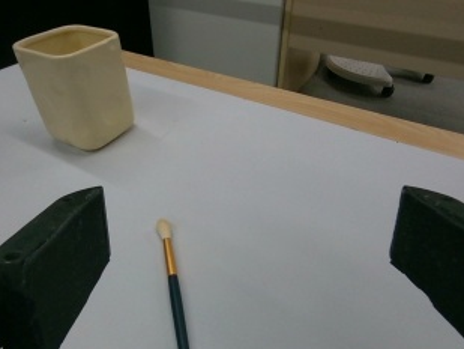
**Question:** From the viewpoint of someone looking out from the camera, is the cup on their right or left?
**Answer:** left

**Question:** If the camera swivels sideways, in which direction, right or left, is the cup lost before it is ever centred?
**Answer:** right

